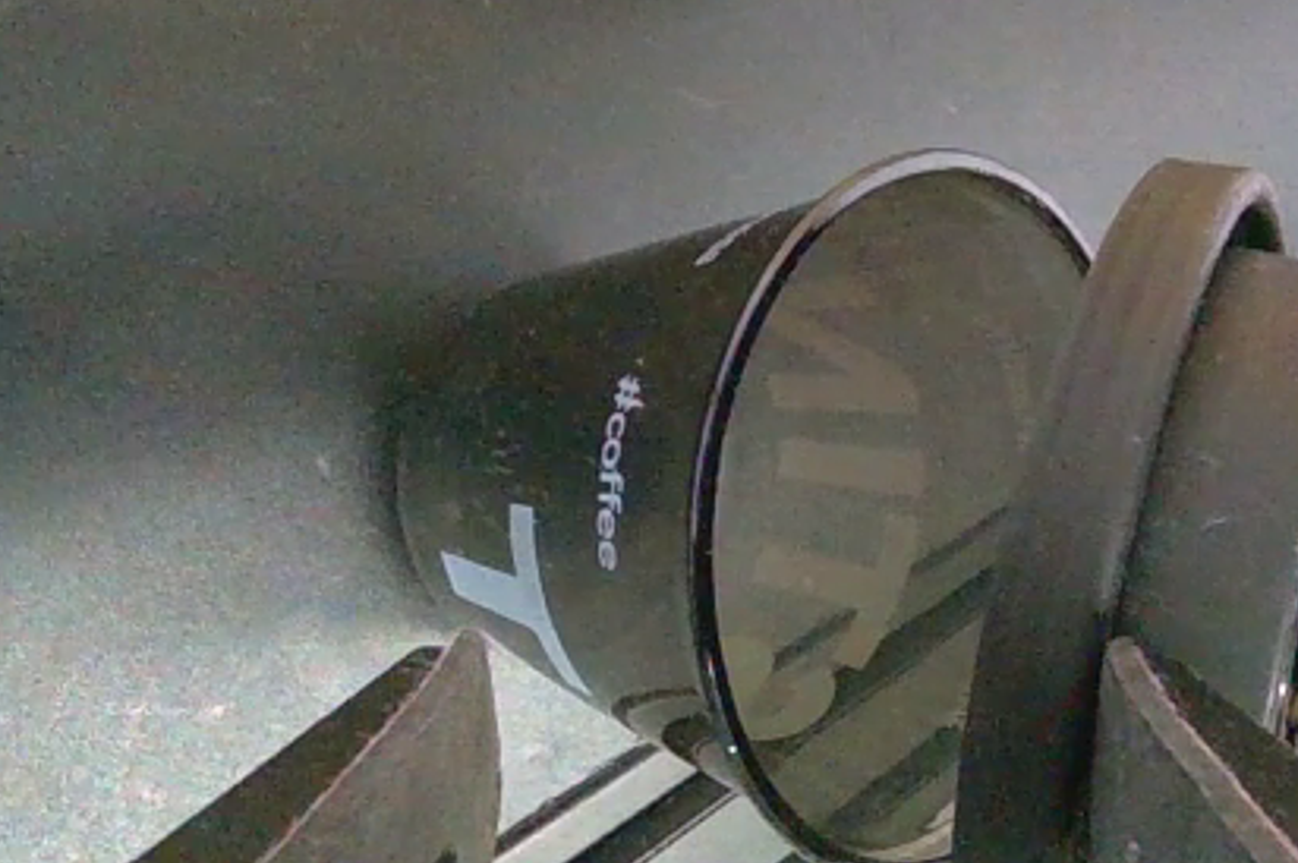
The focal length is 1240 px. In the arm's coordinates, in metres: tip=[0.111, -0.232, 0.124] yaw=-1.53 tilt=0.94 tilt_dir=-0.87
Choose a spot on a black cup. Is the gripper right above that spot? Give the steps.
Black cup: at (710, 467)
Spot straight below the gripper: (194, 555)
Error right in the image: about 0.018 m
Error up in the image: about 0.017 m
Image right, in the arm's axes = (cos(yaw), sin(yaw)) = (cos(-1.53), sin(-1.53)) = (0.041, -0.999)
Image up, in the arm's axes = (-sin(yaw), cos(yaw)) = (0.999, 0.041)
Move = error right * image right + error up * image up = 0.018 * (0.041, -0.999) + 0.017 * (0.999, 0.041) = (0.018, -0.017) m
New position = tip + move = (0.111, -0.232) + (0.018, -0.017) = (0.129, -0.249) m
Length of the move = sqrt(0.018^2 + (-0.017)^2) = 0.025 m
Lined up (within 0.02 m)? 0.025 >= 0.02, so no
